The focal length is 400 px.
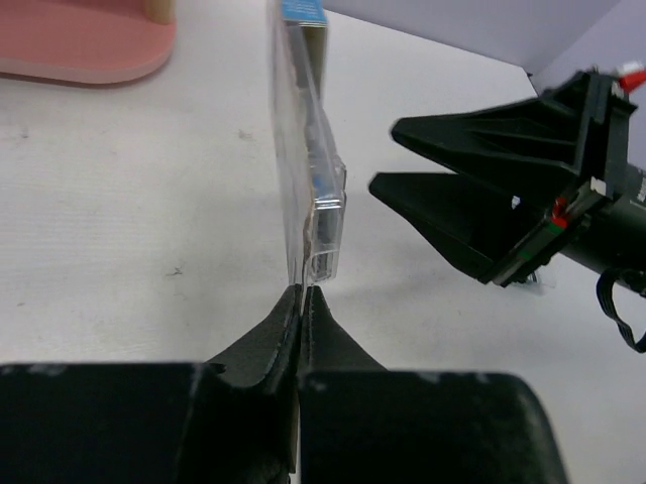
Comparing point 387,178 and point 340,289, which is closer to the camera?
point 387,178

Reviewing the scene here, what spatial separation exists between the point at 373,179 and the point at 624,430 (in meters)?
0.495

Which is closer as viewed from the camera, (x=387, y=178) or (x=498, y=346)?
(x=387, y=178)

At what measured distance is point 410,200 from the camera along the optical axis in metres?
0.221

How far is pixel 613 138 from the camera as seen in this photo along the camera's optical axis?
191 millimetres

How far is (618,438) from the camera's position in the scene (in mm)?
465

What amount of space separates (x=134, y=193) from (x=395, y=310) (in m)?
0.272

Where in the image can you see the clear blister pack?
[304, 182]

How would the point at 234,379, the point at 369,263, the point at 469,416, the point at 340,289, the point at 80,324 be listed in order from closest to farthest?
the point at 469,416 → the point at 234,379 → the point at 80,324 → the point at 340,289 → the point at 369,263

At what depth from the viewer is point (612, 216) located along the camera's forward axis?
0.628 ft

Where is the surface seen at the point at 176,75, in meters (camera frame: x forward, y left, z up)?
(0.420, 0.154, 0.183)

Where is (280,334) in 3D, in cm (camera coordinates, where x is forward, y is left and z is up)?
(9.5, 1.0, -2.1)

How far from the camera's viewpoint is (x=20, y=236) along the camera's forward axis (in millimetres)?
293

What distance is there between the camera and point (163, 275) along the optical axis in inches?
12.83

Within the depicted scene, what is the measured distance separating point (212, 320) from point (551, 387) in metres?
0.393

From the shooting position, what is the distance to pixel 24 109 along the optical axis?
0.335 metres

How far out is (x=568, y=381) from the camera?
471 mm

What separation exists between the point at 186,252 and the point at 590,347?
0.518m
